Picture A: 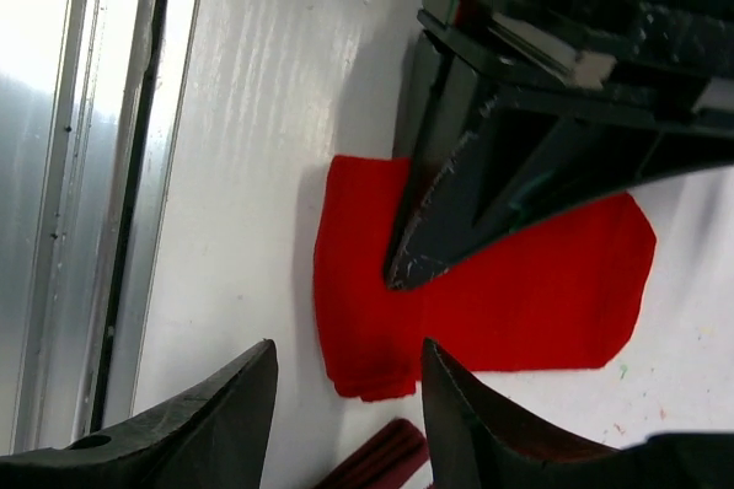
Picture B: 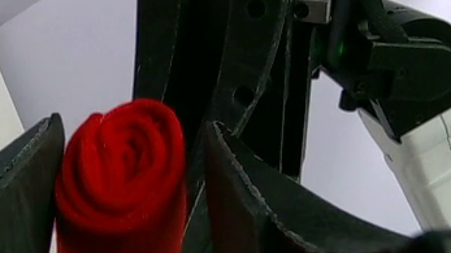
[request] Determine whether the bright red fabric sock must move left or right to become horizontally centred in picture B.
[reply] right
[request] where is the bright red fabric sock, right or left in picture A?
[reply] right
